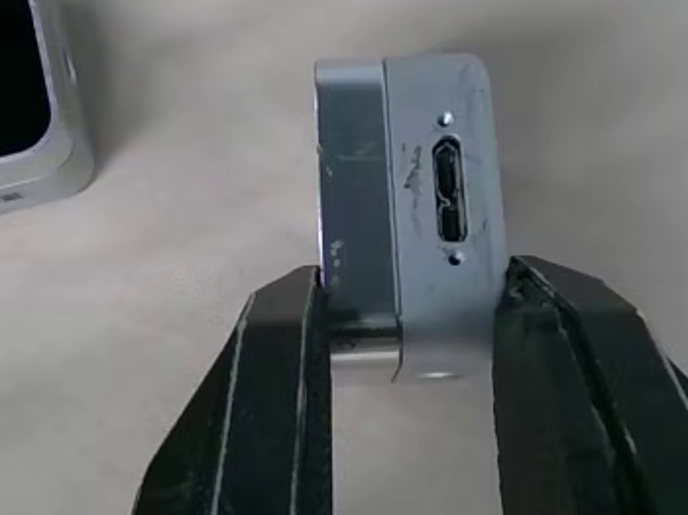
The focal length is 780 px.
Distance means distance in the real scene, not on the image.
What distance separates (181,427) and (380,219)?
3.7cm

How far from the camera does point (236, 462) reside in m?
0.064

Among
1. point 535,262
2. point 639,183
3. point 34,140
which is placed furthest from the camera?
point 639,183

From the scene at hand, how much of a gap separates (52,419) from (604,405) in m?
0.094

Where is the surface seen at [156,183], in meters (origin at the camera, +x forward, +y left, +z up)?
(0.138, 0.034, 0.013)

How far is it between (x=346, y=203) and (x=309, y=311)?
0.018 m

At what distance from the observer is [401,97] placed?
0.318ft

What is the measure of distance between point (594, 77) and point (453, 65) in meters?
0.063

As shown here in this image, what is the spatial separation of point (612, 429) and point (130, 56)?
4.50 inches

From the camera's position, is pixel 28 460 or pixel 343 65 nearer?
pixel 343 65

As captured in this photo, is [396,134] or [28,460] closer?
[396,134]

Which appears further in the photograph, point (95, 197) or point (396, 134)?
point (95, 197)

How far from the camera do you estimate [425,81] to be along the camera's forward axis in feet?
0.319

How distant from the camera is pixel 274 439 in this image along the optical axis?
0.214 ft

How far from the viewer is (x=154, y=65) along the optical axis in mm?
144

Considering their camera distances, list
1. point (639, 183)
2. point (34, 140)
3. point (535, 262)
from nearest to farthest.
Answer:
1. point (535, 262)
2. point (34, 140)
3. point (639, 183)

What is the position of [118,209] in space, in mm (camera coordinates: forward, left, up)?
(137, 40, 9)

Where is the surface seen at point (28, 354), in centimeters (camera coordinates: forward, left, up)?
(13.0, 5.3, -1.6)

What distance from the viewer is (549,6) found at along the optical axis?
6.04 inches

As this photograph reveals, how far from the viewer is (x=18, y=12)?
123mm

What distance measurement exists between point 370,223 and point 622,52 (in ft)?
0.282

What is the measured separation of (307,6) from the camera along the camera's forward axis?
0.150 metres

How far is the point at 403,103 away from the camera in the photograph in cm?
9.7
